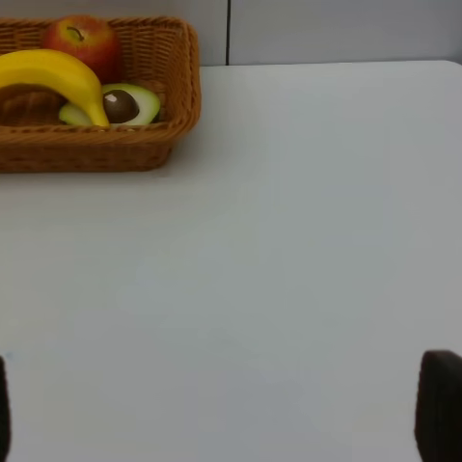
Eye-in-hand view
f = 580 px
How far forward is the banana at pixel [15, 81], measured from the fingertips along where the gripper points (centimeters)? A rough figure will do. Return JSON. -> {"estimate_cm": 41}
How far do I shift left or right to line up with the banana at pixel [15, 81] (centimeters)? A rough figure will do. Return JSON. Count right as positive. -> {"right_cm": -16}
Say how far the tool tip is from the orange-tan basket at pixel [42, 150]. Report lengths in centimeters. A rough figure will do. Return JSON. -> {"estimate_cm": 39}
